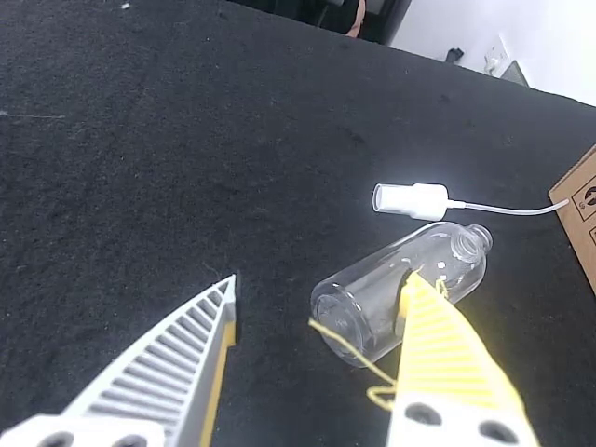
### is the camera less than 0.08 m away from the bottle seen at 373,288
Nope.

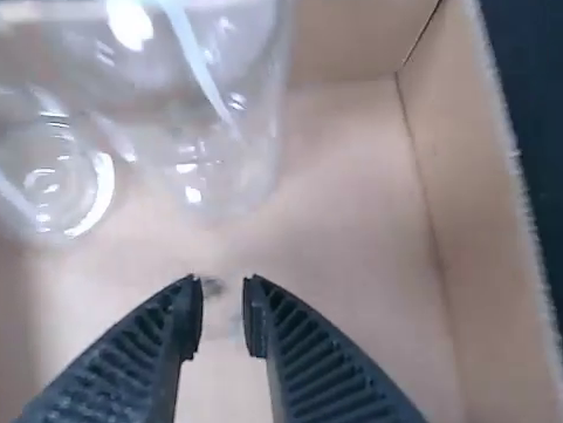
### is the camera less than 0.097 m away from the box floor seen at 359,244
Nope.

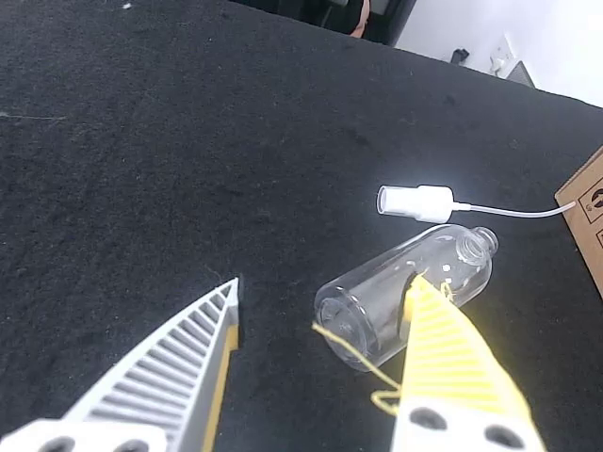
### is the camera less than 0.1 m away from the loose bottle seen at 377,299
Nope.

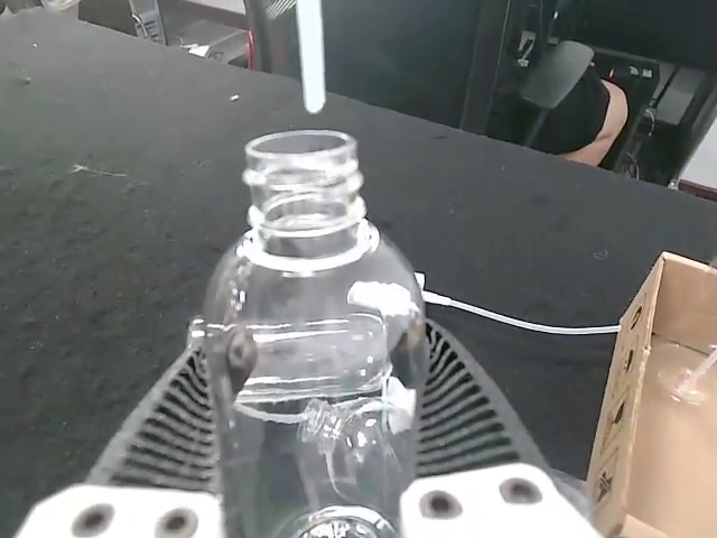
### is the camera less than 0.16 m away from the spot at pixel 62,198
Nope.

